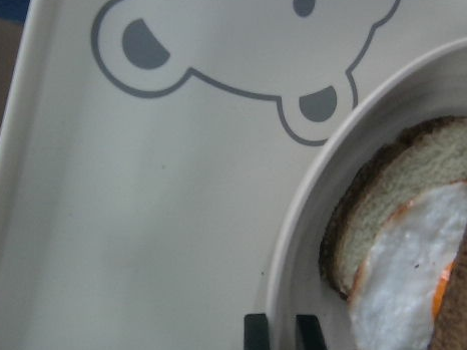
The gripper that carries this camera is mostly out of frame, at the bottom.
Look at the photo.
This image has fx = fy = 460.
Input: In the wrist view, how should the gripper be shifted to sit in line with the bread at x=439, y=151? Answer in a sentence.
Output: The move is 0.060 meters right and 0.066 meters up.
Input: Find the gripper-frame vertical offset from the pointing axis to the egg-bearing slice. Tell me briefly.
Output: Around 0.018 meters up, I think.
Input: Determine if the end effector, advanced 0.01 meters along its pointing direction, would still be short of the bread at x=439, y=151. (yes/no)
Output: Yes
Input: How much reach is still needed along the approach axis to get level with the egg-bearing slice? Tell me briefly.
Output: Around 0.015 meters to go.
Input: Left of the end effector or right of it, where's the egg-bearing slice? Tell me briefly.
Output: Going by the photo, right.
